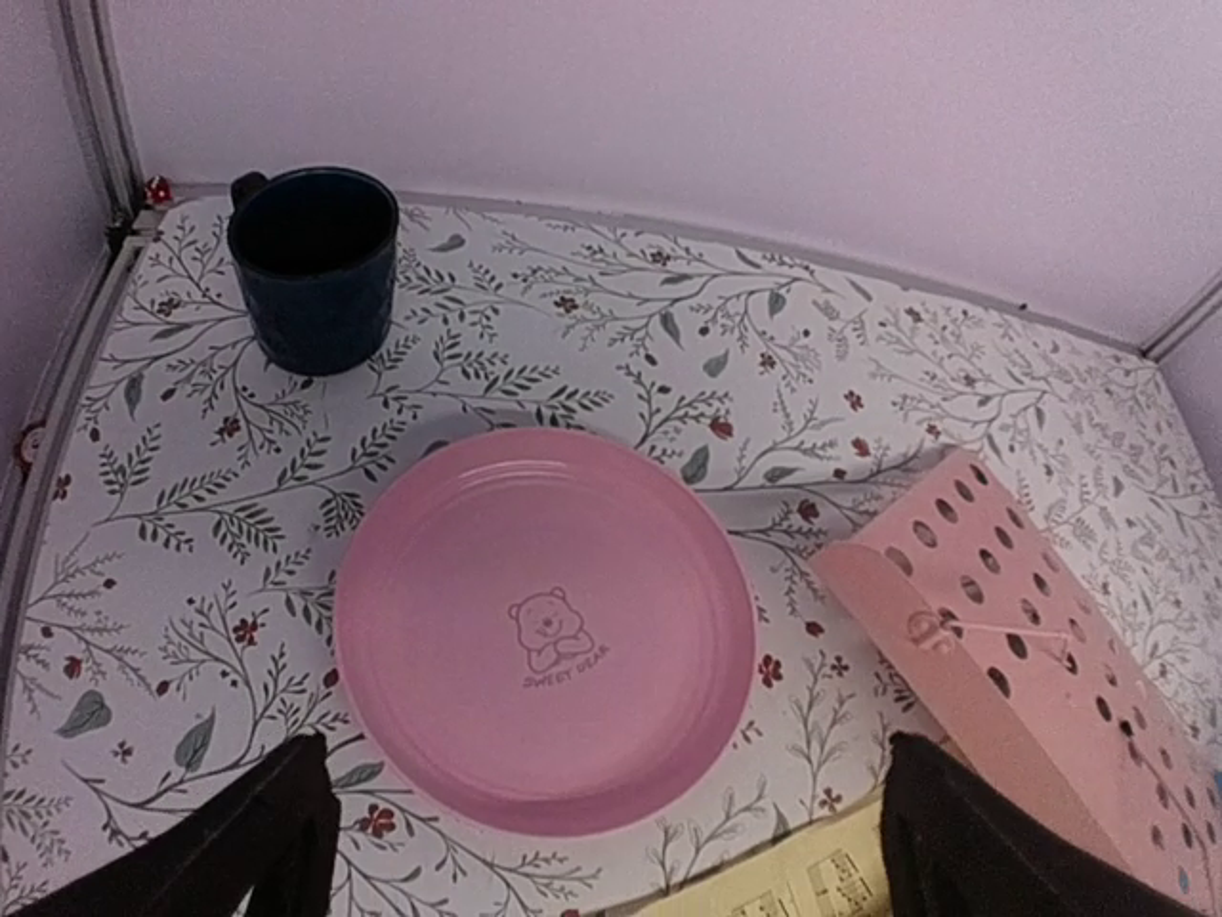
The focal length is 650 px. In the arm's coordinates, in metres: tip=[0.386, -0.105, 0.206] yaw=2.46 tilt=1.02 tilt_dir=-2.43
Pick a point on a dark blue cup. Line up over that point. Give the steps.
Dark blue cup: pixel (312, 230)
Spot straight below the gripper: (491, 796)
Gap right in the image ≈ -0.131 m
Gap up in the image ≈ 0.273 m
Image right, in the arm's axes = (cos(yaw), sin(yaw)) = (cos(2.46), sin(2.46)) = (-0.777, 0.630)
Image up, in the arm's axes = (-sin(yaw), cos(yaw)) = (-0.630, -0.777)
Move = gap right × image right + gap up × image up = -0.131 × (-0.777, 0.630) + 0.273 × (-0.630, -0.777) = (-0.070, -0.295) m
Goal = tip + move = (0.386, -0.105) + (-0.070, -0.295) = (0.316, -0.400) m
Distance to move = √((-0.070)² + (-0.295)²) = 0.303 m
Lined up already (within 0.02 m)? 0.303 ≥ 0.02, so no
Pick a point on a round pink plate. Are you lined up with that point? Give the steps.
Round pink plate: pixel (545, 612)
Spot straight below the gripper: (491, 796)
Gap right in the image ≈ 0.022 m
Gap up in the image ≈ 0.089 m
Image right, in the arm's axes = (cos(yaw), sin(yaw)) = (cos(2.46), sin(2.46)) = (-0.777, 0.630)
Image up, in the arm's axes = (-sin(yaw), cos(yaw)) = (-0.630, -0.777)
Move = gap right × image right + gap up × image up = 0.022 × (-0.777, 0.630) + 0.089 × (-0.630, -0.777) = (-0.073, -0.055) m
Goal = tip + move = (0.386, -0.105) + (-0.073, -0.055) = (0.313, -0.160) m
Distance to move = √((-0.073)² + (-0.055)²) = 0.091 m
Lined up (within 0.02 m)? 0.091 ≥ 0.02, so no
